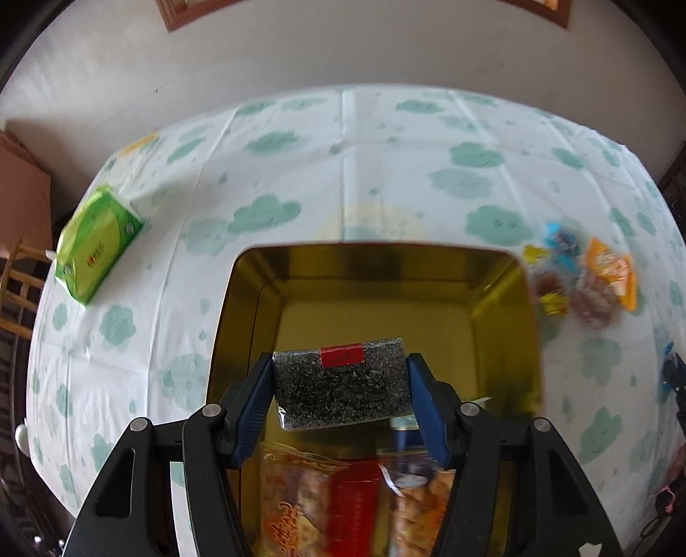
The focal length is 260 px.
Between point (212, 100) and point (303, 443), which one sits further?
point (212, 100)

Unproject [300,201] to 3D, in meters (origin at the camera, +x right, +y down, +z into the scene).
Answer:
(-0.037, -0.080, 0.225)

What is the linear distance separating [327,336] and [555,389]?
17.9 centimetres

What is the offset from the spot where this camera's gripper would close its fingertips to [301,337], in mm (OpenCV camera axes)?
(-27, -3, 46)

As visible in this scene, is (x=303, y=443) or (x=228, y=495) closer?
(x=228, y=495)

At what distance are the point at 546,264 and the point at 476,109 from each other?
0.883 feet

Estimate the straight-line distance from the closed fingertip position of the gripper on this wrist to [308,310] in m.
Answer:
0.061

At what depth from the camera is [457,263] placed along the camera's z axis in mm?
151

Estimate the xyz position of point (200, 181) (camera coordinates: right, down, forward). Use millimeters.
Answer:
(-166, -129, 259)

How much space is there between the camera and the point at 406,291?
181 mm

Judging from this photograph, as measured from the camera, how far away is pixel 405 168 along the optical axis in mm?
231

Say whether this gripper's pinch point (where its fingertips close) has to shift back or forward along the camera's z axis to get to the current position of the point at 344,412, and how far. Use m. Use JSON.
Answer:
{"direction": "back", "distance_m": 0.029}

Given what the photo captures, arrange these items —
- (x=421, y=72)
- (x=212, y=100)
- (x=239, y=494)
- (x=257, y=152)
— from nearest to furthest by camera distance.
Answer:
(x=239, y=494) → (x=257, y=152) → (x=421, y=72) → (x=212, y=100)

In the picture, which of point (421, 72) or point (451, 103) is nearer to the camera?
point (451, 103)

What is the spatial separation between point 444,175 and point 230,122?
31.4 centimetres

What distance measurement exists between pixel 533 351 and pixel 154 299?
0.294m

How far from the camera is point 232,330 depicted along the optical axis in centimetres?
14.4

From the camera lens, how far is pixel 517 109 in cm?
28.1

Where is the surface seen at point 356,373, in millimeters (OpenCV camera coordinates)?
(6, 34, 106)

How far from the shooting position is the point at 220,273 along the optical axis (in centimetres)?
20.5

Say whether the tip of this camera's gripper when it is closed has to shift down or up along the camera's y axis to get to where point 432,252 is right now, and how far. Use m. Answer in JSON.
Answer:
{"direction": "up", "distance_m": 0.057}

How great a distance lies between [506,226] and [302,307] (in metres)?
0.187

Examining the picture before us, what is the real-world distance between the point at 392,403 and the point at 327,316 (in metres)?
0.089

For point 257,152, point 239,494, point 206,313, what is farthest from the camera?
point 257,152

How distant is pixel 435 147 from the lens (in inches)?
9.53

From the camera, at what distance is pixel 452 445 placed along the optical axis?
61 millimetres

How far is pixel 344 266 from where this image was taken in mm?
164
